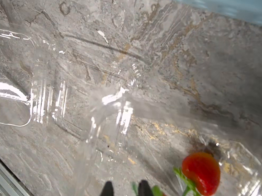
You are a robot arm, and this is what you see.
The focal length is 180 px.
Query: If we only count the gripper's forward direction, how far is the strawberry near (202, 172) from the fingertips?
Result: 0.021 m
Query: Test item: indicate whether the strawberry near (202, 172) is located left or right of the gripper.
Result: Right
